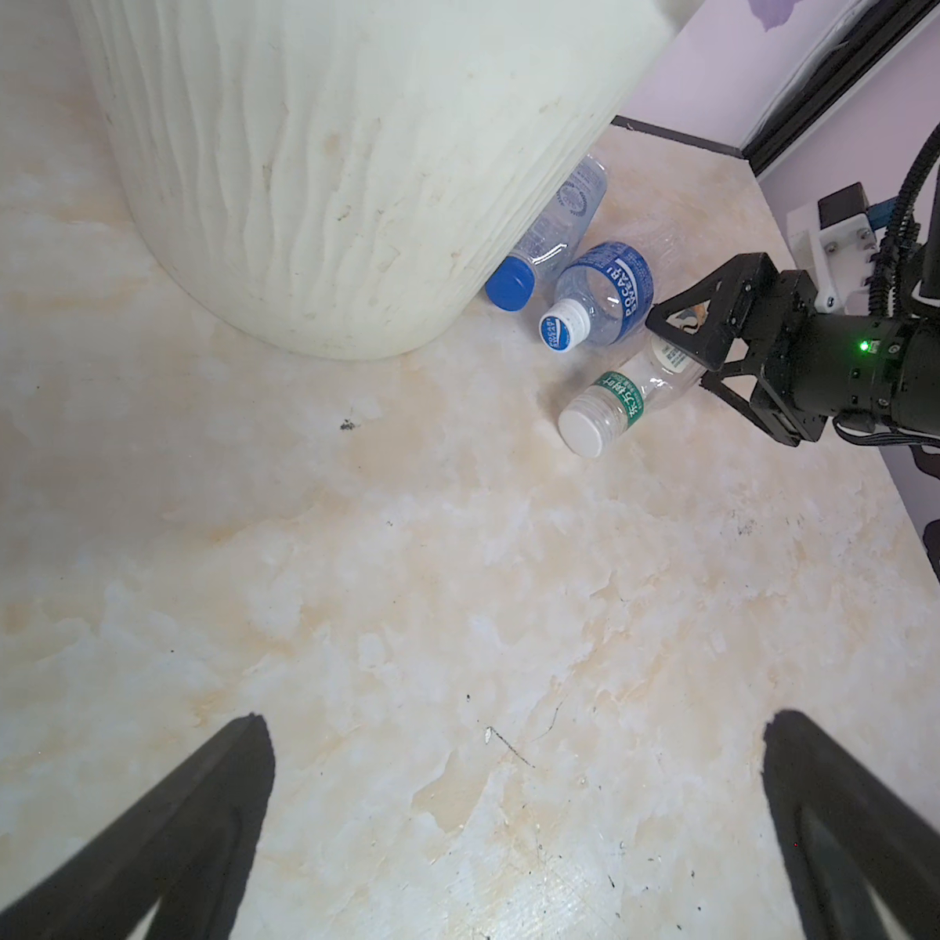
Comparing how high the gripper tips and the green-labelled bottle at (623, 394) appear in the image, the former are lower.
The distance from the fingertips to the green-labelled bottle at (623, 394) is 0.29 meters.
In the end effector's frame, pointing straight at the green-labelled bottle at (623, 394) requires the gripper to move down.
